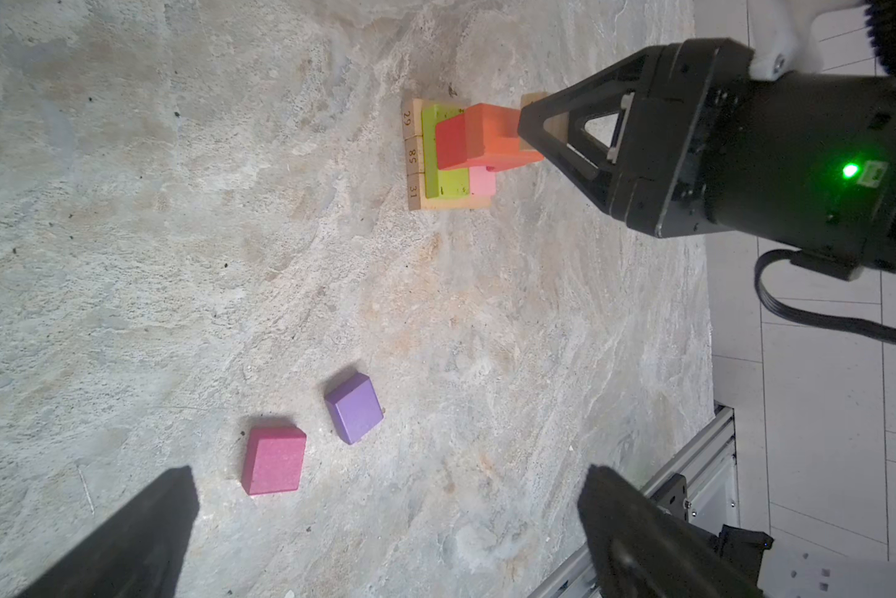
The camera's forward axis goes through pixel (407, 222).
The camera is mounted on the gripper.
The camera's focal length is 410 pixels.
In centimetres, what is the displacement from the camera's optical center to the tan bars? Use the axes x right, y down, z forward.
1.8, -6.7, 30.5
I'm trying to figure out where the tower is compared to the tips of the gripper fingers. Can you give me x, y, z in centimetres? The axes follow the camera: x right, y down, z forward.
5.0, -11.6, 18.0
